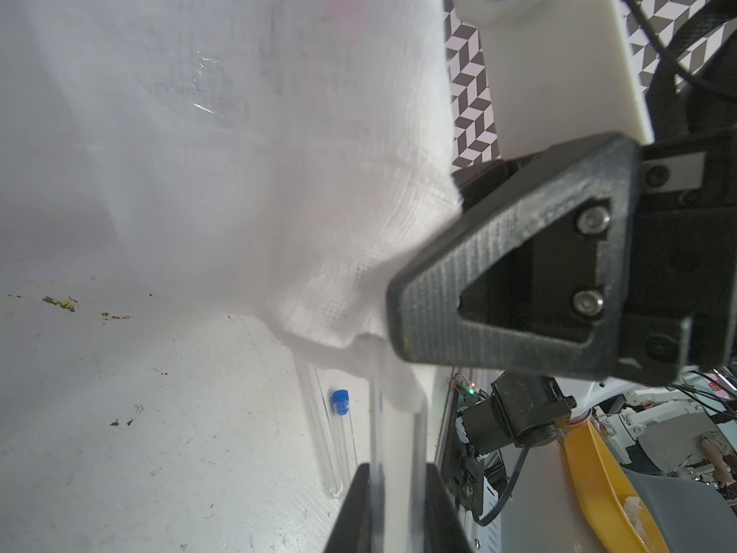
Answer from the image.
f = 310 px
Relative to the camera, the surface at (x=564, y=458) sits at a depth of 66.6 centimeters.
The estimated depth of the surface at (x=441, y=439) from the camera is 39.0 centimeters.
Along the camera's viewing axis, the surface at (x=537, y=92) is 10.9 centimeters out.
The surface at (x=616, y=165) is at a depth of 7.3 centimeters.
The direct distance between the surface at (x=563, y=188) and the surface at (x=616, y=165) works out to 1.9 centimeters.
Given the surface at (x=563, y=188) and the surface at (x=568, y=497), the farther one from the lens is the surface at (x=568, y=497).
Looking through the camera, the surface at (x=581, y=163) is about 7.0 centimeters away.
